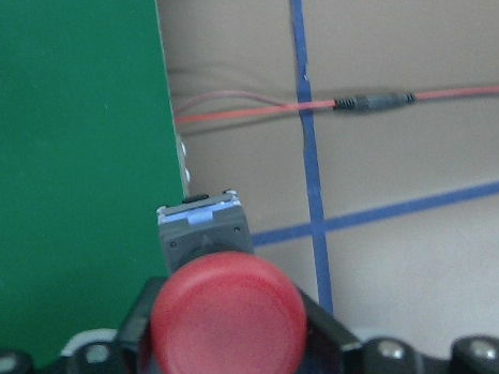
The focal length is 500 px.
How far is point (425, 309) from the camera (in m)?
0.371
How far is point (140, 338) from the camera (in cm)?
12.2
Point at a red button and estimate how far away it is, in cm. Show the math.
Position in the image: (228, 315)
Edges: (152, 316), (305, 316)
Apparent span = 305 - 152 = 153 px
Actual span: about 4.1 cm
Distance from the camera = focal length * actual span / apparent span = 500 * 4.1 / 153 = 13.4 cm
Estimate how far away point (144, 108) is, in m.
0.246
